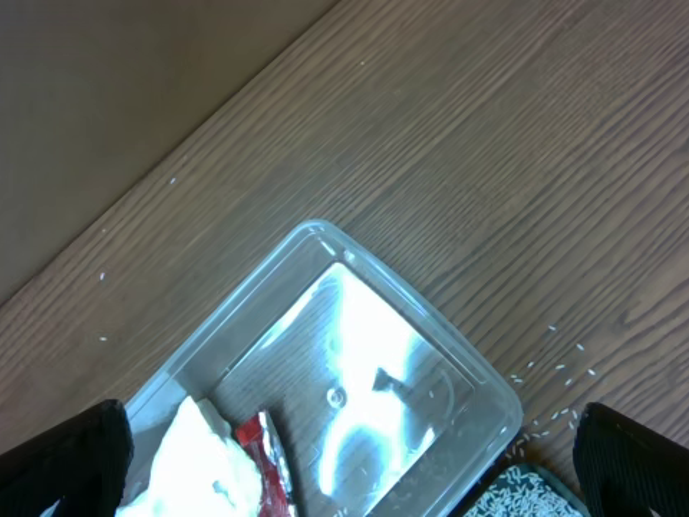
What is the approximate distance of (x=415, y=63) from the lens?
0.415 meters

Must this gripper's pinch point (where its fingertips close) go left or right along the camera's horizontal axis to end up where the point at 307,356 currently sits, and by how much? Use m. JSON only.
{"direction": "left", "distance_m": 0.031}

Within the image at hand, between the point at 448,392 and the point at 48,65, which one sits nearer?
the point at 48,65

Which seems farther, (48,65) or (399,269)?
(399,269)

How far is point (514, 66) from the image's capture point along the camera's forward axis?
401 millimetres

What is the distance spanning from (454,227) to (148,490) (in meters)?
0.319

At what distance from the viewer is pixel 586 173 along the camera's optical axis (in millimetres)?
378

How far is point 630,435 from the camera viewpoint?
0.077m

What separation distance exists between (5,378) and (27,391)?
27 millimetres

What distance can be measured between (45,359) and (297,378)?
23.7 cm

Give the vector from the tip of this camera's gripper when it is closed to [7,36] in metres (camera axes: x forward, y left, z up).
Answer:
(0.166, 0.190, 0.159)

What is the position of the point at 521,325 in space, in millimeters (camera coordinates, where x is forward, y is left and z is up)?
(366, -141, -53)

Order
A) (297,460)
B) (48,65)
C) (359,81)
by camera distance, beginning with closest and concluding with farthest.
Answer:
1. (48,65)
2. (297,460)
3. (359,81)

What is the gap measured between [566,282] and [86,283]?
41.9cm

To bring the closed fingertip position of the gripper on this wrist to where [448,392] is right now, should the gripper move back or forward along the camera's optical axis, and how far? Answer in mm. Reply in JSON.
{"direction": "forward", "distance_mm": 273}

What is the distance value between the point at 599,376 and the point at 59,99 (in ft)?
1.433

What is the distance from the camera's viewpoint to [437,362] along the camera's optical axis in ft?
1.222

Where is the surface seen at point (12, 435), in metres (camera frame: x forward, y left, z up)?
(0.418, 0.298, -0.159)

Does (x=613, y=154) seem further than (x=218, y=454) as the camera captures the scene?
Yes

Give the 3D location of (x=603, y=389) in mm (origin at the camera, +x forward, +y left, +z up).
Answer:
(350, -198, -100)

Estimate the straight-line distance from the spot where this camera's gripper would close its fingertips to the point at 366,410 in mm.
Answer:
294

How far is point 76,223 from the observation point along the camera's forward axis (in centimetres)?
42.0

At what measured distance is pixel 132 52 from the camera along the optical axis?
32.6 cm

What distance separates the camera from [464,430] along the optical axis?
0.359 meters

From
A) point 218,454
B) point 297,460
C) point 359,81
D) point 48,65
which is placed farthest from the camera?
point 359,81

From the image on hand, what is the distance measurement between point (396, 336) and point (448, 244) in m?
0.087

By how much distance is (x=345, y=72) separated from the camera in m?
0.424
